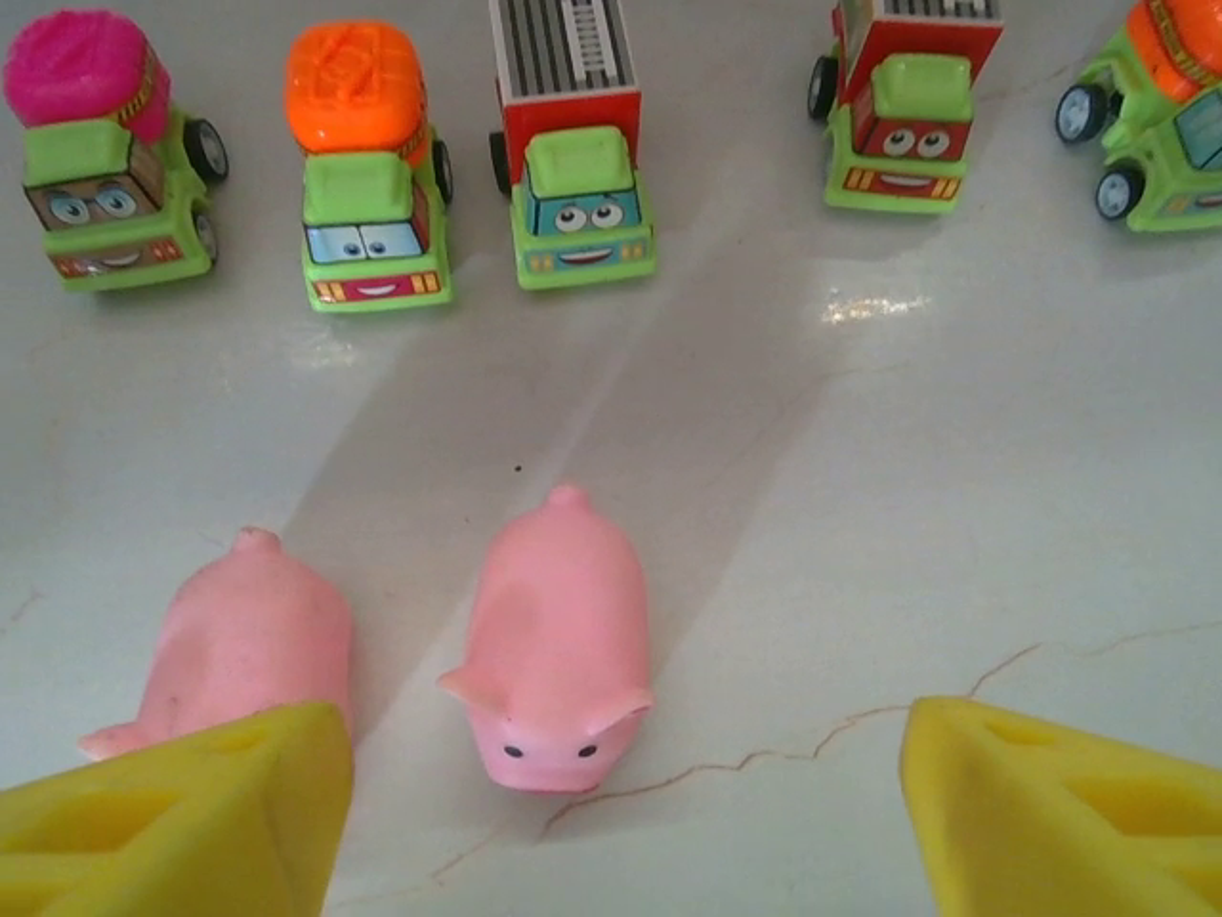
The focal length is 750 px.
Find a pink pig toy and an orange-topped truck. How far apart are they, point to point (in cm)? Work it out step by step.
Pink pig toy: pixel (548, 682), depth ≈ 11.3 cm
Orange-topped truck: pixel (379, 180), depth ≈ 13.9 cm
Difference in the image plane ≈ 9.2 cm
Depth difference = 13.9 − 11.3 = 2.6 cm
Distance = √(difference in the image plane² + depth difference²) = √(9.2² + 2.6²) = 9.6 cm
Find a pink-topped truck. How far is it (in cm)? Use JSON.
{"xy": [121, 167], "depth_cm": 14.1}
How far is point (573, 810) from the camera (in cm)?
13.0
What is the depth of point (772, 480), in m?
0.151
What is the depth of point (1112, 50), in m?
0.171
